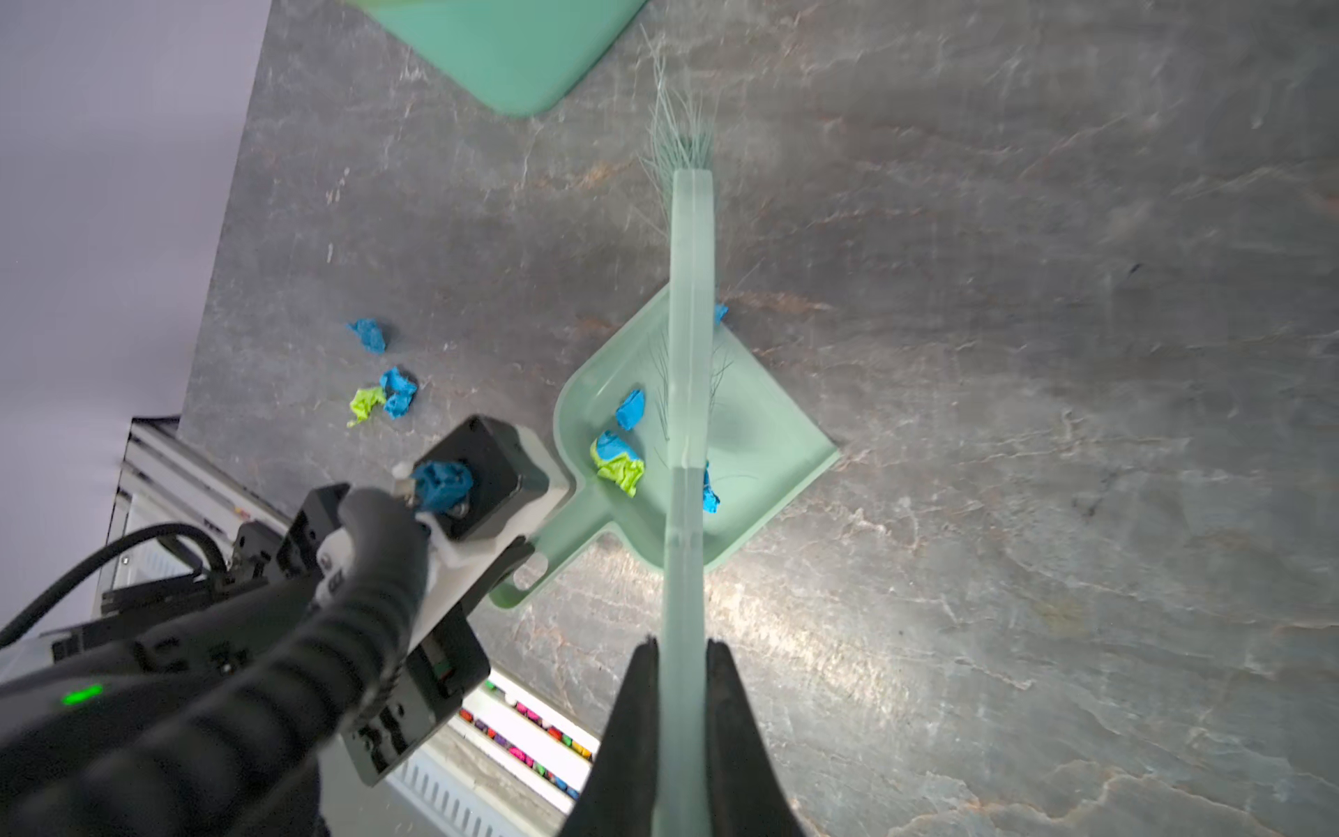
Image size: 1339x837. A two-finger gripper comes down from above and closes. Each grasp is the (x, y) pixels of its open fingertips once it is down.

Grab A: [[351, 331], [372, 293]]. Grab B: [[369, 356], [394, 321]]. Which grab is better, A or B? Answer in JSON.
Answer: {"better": "B", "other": "misses"}

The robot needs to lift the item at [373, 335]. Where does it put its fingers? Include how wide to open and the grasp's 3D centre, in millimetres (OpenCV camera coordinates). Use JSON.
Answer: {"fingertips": [[361, 361], [395, 305]], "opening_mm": 57, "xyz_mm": [-253, -55, 395]}

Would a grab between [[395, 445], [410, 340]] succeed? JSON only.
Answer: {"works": true}

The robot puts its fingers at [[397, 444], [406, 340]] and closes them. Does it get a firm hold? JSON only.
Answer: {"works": true}

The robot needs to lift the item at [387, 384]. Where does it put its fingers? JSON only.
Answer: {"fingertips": [[391, 437], [404, 346]]}

